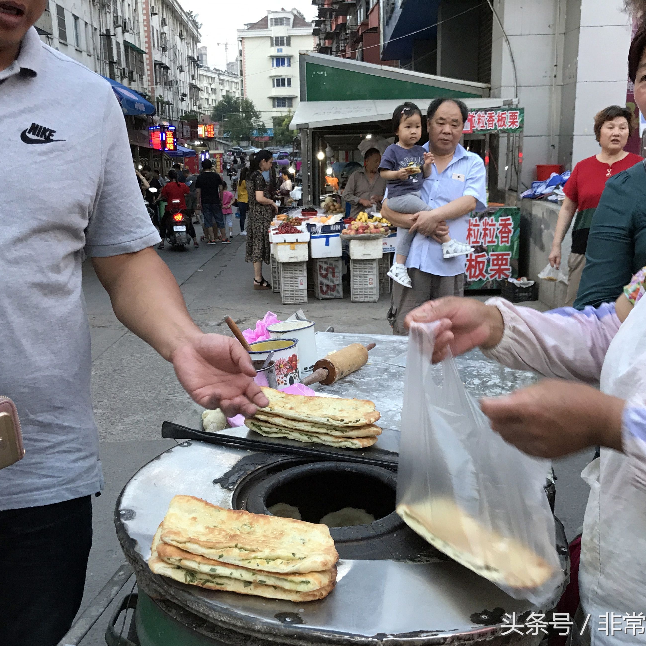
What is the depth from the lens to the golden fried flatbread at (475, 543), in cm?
131.9
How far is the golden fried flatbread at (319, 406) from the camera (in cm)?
205.9
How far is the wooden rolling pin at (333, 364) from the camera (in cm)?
284.2
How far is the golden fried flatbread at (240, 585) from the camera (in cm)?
129.7
